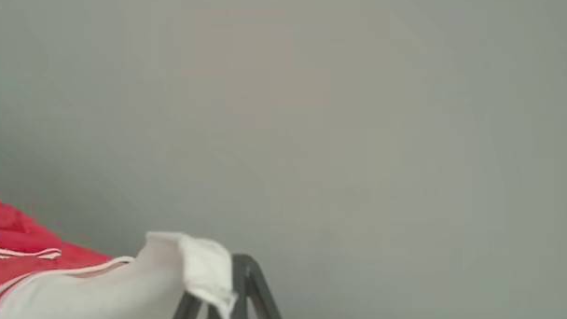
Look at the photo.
How far from the camera would you say the spot at pixel (109,186) is?
(A) 19.4 inches (B) 8.3 inches (C) 12.7 inches (D) 29.6 inches
A
Quick one: depth of the spot at pixel (166,72)?
(A) 7.3 inches (B) 74.9 inches (C) 15.9 inches (D) 34.5 inches
C
depth from camera for the spot at pixel (324,199)
(A) 28.7 inches (B) 52.4 inches (C) 15.8 inches
C
